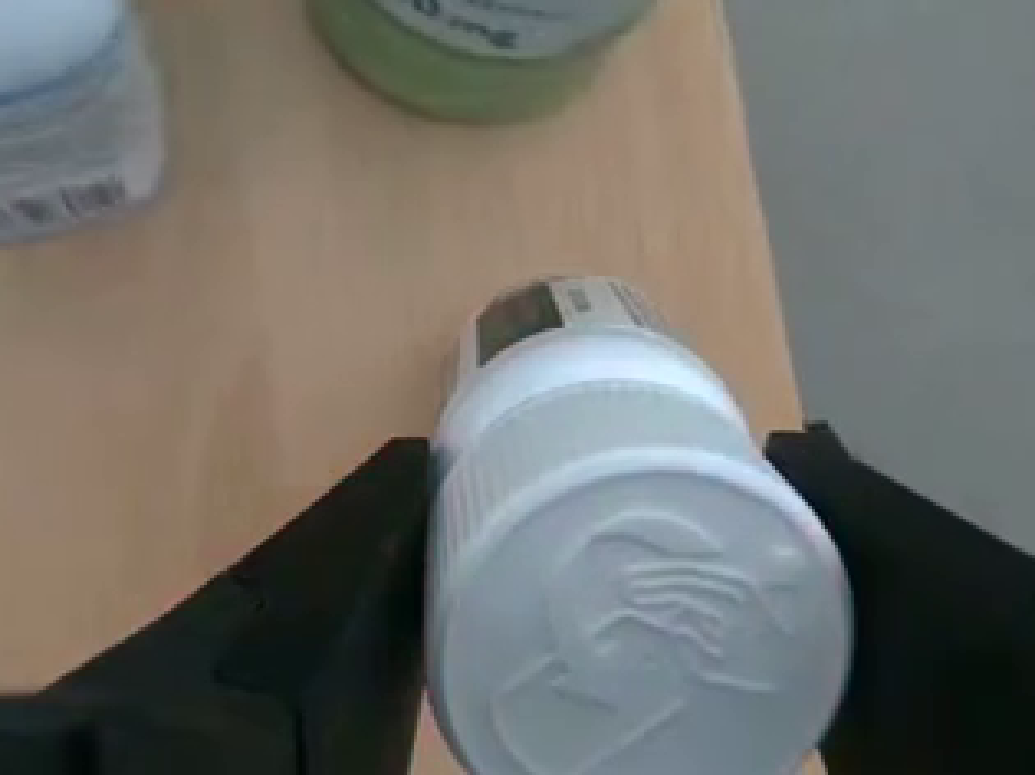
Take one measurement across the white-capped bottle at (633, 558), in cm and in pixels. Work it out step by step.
Physical size: about 3.1 cm
Edge pixels: (428, 558), (842, 558)
Size in the image = 842 - 428 = 414 px
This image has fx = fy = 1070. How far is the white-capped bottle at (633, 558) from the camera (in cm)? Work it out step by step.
Distance from the camera = focal length * physical size / size in the image = 1070 * 3.1 / 414 = 8.0 cm
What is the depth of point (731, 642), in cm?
7.9
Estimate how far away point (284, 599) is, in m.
0.069
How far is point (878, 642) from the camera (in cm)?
7.9
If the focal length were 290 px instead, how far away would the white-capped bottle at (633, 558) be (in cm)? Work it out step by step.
Distance from the camera = focal length * physical size / size in the image = 290 * 3.1 / 414 = 2.2 cm
